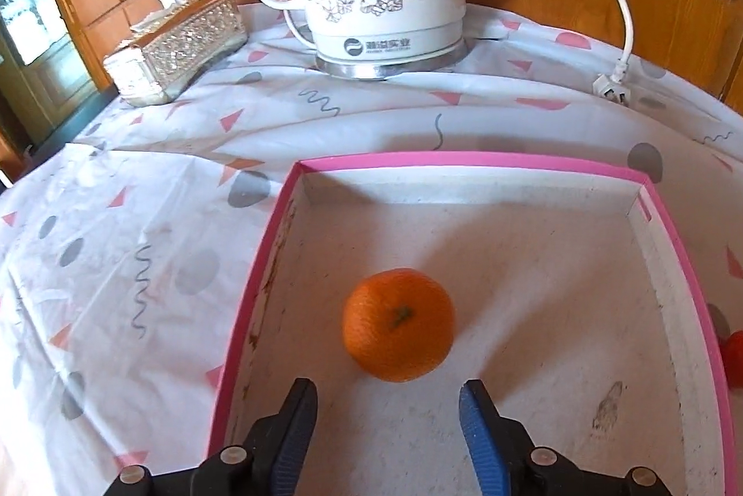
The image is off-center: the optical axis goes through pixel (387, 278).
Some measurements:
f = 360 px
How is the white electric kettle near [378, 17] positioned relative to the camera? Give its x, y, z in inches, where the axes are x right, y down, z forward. (-0.3, -8.3, 8.3)
